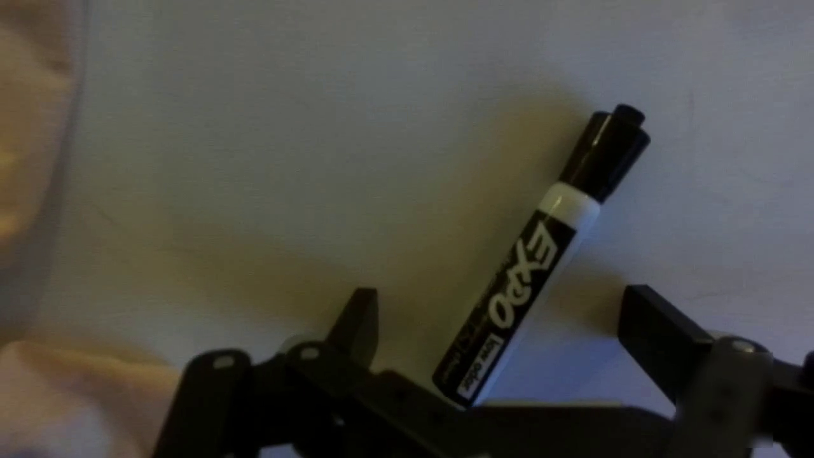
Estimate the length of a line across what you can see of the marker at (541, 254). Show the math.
True size ≈ 1.5 cm
Opposite edges: (517, 238), (560, 266)
Size in pixels = √((560 − 517)² + (266 − 238)²) = 51 px
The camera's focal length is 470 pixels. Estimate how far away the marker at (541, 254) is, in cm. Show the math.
Depth = focal length × true size / size in pixels = 470 × 1.5 / 51 = 13.8 cm
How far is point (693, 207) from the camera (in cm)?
15.4
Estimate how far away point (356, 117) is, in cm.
14.5
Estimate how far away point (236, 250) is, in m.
0.15
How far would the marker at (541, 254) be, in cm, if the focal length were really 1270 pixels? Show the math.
Depth = focal length × true size / size in pixels = 1270 × 1.5 / 51 = 37.4 cm
